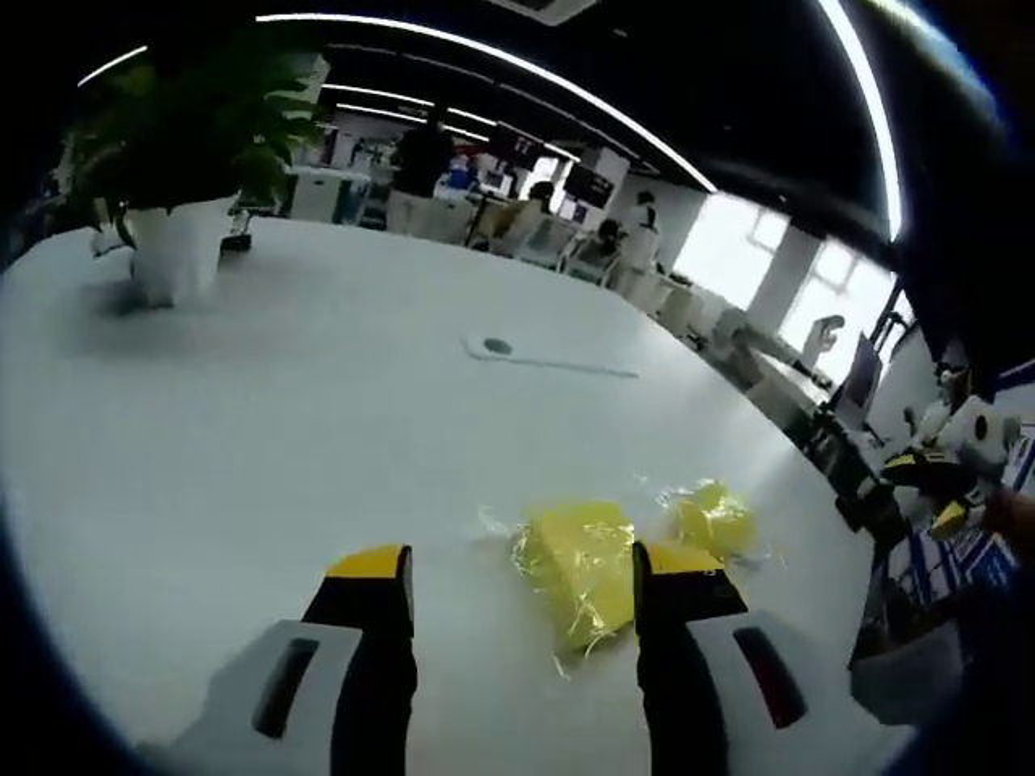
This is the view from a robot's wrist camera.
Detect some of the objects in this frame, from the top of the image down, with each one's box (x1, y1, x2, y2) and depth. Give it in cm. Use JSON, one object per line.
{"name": "office chair", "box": [490, 202, 547, 257], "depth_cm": 238.4}
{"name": "office chair", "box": [513, 215, 577, 270], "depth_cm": 256.5}
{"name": "office chair", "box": [563, 236, 621, 286], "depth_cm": 313.3}
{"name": "yellow plastic-wrapped package", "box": [668, 480, 757, 559], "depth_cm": 25.0}
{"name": "yellow plastic-wrapped package", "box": [514, 501, 634, 653], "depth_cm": 17.9}

